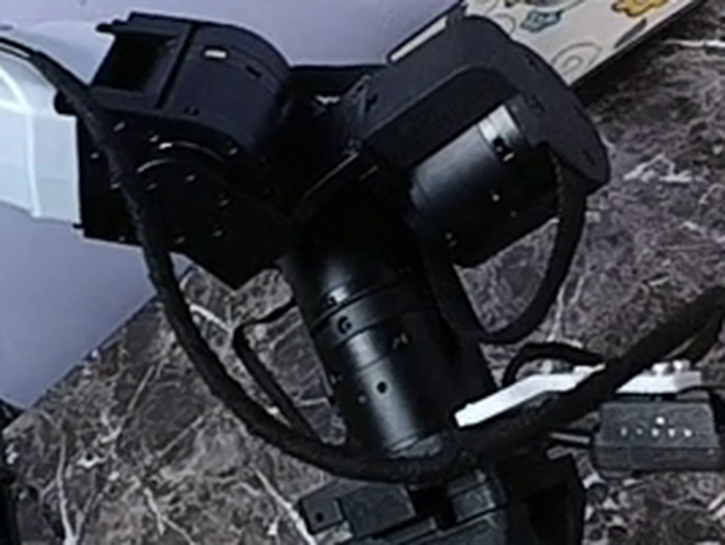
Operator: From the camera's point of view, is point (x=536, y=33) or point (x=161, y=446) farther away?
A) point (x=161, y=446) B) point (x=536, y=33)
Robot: B
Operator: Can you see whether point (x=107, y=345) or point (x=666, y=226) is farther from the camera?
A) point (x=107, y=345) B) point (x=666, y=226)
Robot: A
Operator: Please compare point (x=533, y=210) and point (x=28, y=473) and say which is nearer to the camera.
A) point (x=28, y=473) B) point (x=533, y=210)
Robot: B
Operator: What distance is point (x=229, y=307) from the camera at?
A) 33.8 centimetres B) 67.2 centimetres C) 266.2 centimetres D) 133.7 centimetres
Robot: B
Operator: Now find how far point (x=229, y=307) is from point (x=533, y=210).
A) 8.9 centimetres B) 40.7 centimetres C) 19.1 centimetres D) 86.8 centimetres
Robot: B
